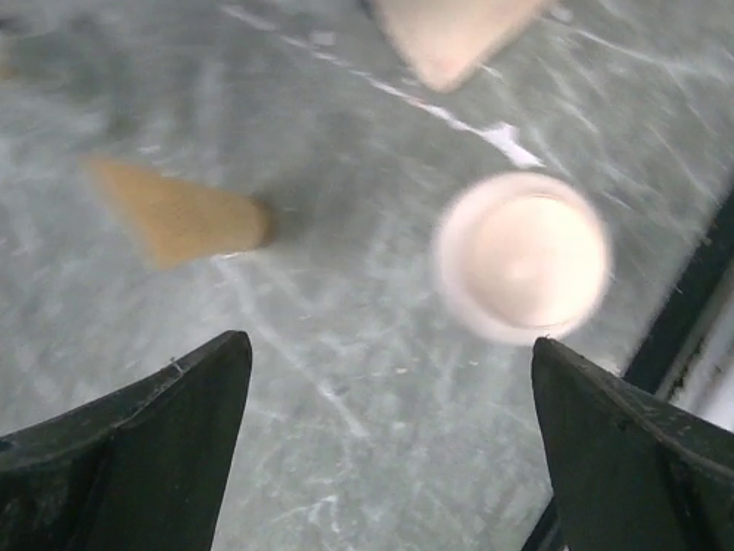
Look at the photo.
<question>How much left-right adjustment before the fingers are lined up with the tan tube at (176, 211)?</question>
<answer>My estimate is 9.8 cm left.</answer>
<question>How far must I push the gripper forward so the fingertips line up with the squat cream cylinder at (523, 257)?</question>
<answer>4.7 cm more.</answer>
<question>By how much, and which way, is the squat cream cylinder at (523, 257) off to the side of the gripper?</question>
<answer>Roughly 4.1 cm right for the squat cream cylinder at (523, 257).</answer>
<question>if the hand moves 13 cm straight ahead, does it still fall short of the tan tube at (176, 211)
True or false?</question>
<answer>False</answer>
